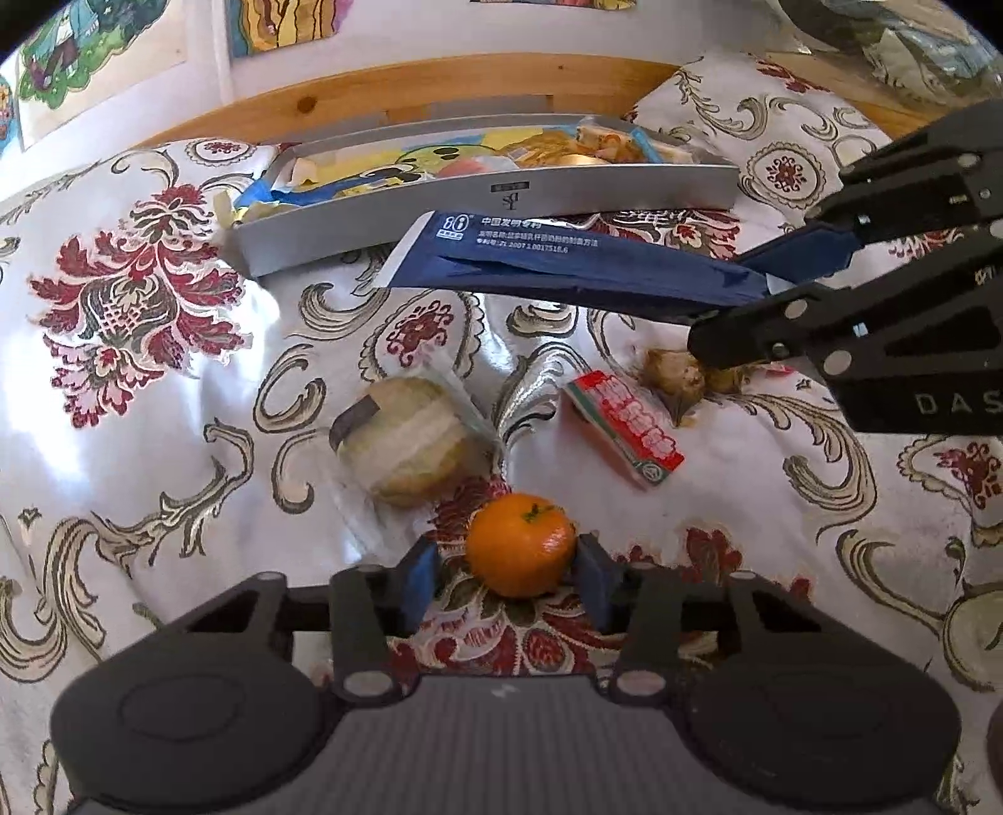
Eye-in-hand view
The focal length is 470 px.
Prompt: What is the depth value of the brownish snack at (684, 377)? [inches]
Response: 8 inches

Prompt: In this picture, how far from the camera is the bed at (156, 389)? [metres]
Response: 0.18 metres

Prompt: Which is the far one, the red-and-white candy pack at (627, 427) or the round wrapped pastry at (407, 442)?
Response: The red-and-white candy pack

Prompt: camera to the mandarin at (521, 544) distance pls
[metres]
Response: 0.14 metres

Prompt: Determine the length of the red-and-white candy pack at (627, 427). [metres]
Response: 0.06 metres

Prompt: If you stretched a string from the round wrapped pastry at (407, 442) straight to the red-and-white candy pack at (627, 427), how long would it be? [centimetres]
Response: 10 centimetres

